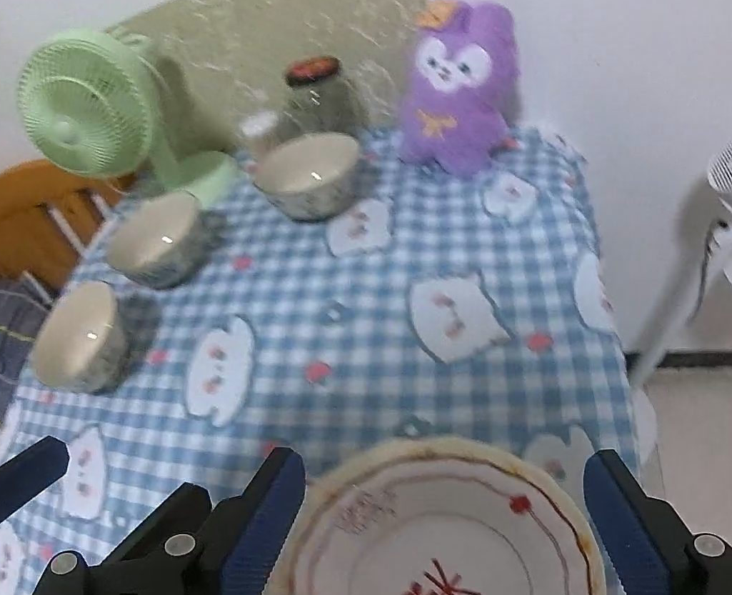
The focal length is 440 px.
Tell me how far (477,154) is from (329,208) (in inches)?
7.42

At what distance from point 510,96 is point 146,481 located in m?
0.634

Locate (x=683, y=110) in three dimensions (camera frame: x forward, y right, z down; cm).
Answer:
(48.9, 45.5, -30.0)

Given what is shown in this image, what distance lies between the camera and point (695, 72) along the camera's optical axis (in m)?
0.437

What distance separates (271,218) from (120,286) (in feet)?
0.731

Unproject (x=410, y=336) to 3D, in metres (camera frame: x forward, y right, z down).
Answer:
(0.385, 0.039, 0.034)

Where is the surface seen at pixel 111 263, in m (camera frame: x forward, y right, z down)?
(0.441, -0.293, -0.045)

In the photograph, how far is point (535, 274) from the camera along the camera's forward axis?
40.6cm

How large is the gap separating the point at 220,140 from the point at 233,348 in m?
0.416

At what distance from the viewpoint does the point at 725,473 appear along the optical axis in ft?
2.590

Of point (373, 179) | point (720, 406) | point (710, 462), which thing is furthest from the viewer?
point (720, 406)

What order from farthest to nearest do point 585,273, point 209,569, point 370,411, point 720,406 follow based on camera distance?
point 720,406, point 585,273, point 370,411, point 209,569

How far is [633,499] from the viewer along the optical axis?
3.09 inches

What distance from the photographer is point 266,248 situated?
501 mm

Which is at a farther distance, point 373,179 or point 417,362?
point 373,179

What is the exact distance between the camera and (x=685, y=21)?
38.6 cm

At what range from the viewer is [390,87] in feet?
1.884

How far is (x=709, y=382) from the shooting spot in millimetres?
962

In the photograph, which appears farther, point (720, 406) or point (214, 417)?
point (720, 406)

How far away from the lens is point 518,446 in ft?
0.984

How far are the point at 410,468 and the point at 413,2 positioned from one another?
53.3cm

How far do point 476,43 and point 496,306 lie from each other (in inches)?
12.21

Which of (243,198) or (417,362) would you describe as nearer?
(417,362)
